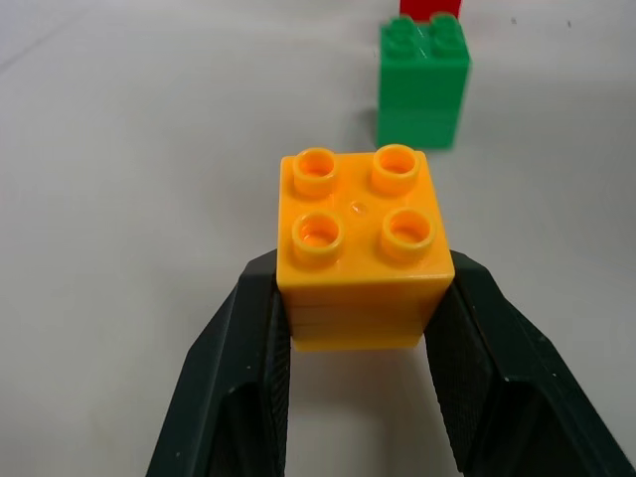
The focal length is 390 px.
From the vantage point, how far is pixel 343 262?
7.4 cm

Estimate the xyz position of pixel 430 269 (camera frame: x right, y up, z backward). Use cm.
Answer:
(2.1, -0.6, -7.3)

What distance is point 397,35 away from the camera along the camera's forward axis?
0.469ft

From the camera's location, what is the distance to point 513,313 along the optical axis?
68mm

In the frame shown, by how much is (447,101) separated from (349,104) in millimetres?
50

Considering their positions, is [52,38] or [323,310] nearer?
[323,310]

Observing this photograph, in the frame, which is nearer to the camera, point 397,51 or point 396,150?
point 396,150

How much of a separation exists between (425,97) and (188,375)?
0.405 ft

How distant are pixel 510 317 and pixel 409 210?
0.026 metres

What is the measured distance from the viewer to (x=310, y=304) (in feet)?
0.260

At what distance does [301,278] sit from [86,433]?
0.075 metres

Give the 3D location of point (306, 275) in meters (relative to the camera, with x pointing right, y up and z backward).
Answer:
(-0.002, -0.007, -0.074)

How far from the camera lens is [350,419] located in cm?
8.9

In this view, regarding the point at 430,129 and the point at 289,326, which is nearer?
the point at 289,326

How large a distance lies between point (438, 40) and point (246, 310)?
0.406ft

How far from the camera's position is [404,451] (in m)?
0.086

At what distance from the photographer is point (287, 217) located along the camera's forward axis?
3.23 inches

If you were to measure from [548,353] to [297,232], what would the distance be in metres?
0.047

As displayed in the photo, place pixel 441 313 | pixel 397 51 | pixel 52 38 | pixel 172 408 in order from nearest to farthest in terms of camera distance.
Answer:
pixel 172 408
pixel 441 313
pixel 397 51
pixel 52 38

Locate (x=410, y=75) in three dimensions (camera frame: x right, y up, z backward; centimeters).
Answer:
(3.2, 5.8, -13.7)

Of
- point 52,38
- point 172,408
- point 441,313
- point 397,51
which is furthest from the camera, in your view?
point 52,38

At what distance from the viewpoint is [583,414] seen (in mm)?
57

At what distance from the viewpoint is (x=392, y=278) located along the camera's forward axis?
73 mm
